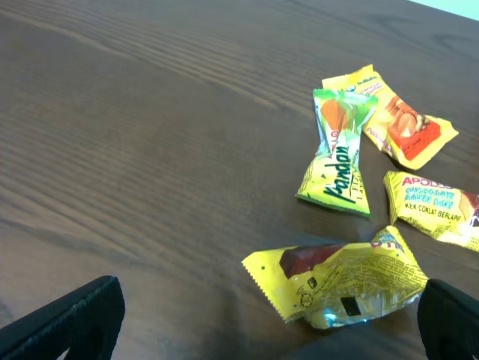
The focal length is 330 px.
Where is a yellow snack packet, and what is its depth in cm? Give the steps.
Location: (338, 285)
Endpoints: (266, 295), (417, 266)
Span in pixels = √((417 - 266)² + (295 - 266)²) = 154 px
Real span ≈ 9.1 cm
Depth = focal length × real span / span in pixels = 330 × 9.1 / 154 = 19.5 cm
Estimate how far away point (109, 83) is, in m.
0.304
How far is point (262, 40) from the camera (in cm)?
38.3
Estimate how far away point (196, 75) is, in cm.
32.8
